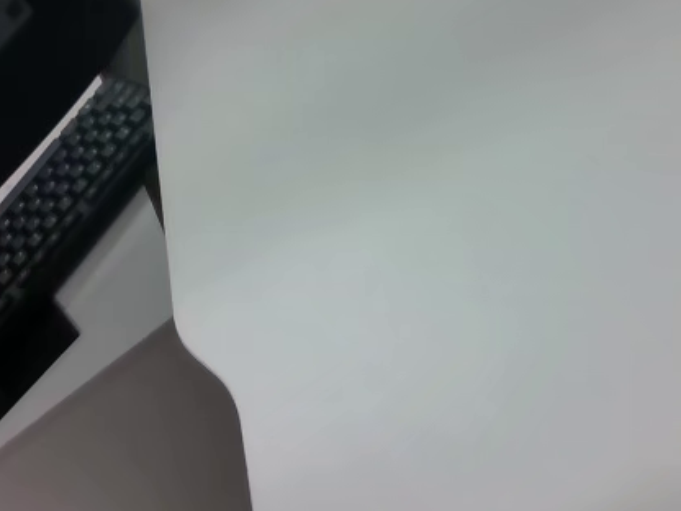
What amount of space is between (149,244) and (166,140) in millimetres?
285

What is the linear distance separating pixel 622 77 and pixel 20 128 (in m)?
0.519

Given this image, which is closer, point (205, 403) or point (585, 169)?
point (585, 169)

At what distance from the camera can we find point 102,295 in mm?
759

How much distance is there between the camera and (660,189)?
1.044ft

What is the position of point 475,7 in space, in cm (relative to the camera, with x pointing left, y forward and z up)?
(-5.6, 40.9, 10.3)

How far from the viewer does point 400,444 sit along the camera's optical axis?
1.062ft

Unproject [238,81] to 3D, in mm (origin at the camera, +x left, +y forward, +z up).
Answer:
(49, 475, 84)

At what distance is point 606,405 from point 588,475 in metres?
0.022

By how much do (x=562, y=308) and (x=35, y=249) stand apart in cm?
57.2

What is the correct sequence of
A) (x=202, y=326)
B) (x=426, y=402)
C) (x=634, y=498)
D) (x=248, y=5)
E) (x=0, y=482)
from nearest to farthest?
(x=634, y=498), (x=426, y=402), (x=202, y=326), (x=248, y=5), (x=0, y=482)

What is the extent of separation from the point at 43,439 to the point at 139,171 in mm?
217

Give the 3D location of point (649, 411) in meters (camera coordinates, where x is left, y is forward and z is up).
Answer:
(-0.088, 0.284, -0.045)

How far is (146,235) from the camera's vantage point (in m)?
0.768

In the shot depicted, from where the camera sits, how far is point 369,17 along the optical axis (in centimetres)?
44.5

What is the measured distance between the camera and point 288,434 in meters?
0.351

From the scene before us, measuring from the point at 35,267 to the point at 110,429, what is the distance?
0.140 meters

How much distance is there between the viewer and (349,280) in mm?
371

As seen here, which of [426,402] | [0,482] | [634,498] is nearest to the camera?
[634,498]

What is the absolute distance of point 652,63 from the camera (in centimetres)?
34.5

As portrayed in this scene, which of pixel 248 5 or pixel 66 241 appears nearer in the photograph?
pixel 248 5

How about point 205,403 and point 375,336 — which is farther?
point 205,403

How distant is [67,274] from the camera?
79.5 centimetres
